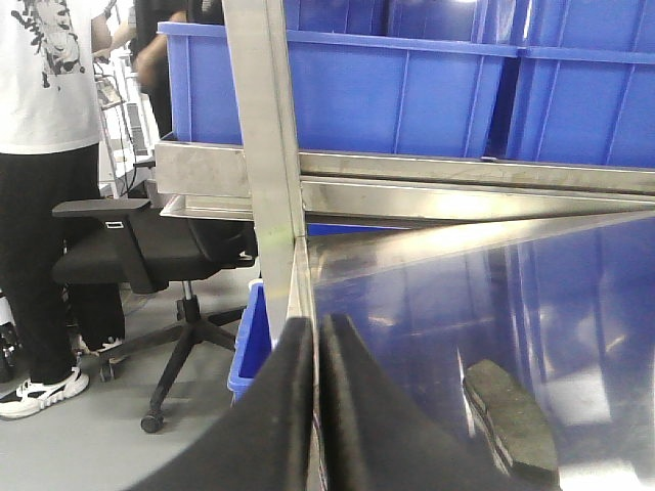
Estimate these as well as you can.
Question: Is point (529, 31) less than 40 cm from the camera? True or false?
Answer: False.

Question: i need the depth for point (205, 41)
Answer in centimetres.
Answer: 64.7 cm, roughly.

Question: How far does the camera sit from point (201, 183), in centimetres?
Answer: Its depth is about 68.5 cm.

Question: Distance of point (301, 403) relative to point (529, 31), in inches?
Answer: ~29.6 in

